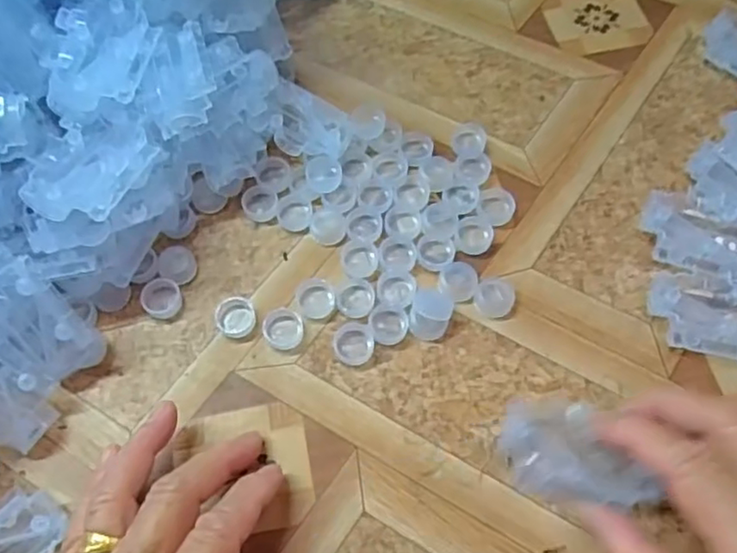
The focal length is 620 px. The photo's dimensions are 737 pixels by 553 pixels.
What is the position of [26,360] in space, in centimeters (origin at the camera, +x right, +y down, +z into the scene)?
(-16.4, 4.0, 29.0)

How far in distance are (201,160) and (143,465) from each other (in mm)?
163

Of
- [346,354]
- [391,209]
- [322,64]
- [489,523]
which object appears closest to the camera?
[489,523]

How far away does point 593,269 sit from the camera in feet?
1.120

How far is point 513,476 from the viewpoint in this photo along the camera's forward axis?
291 mm

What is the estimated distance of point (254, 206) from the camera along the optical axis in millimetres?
351

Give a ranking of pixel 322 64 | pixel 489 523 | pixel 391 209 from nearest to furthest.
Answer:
1. pixel 489 523
2. pixel 391 209
3. pixel 322 64

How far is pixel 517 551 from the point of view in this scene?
0.913 feet

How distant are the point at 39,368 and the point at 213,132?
0.488 ft

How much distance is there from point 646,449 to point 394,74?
26.2 cm

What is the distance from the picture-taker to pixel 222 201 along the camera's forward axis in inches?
14.00

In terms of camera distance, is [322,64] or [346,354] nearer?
[346,354]

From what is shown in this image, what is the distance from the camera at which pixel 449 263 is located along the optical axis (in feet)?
1.104

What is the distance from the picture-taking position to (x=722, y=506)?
228mm

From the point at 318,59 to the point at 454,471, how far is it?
26.7 cm

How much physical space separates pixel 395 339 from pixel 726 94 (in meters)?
0.260

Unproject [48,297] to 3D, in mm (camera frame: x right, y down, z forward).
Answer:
(-149, 10, 282)

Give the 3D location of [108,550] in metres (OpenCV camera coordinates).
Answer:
(-0.102, 0.107, 0.237)

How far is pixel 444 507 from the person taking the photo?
0.286 meters

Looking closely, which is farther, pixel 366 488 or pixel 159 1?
pixel 159 1

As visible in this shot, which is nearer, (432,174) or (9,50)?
(9,50)

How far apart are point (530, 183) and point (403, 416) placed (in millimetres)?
155

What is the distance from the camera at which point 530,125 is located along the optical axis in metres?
0.383
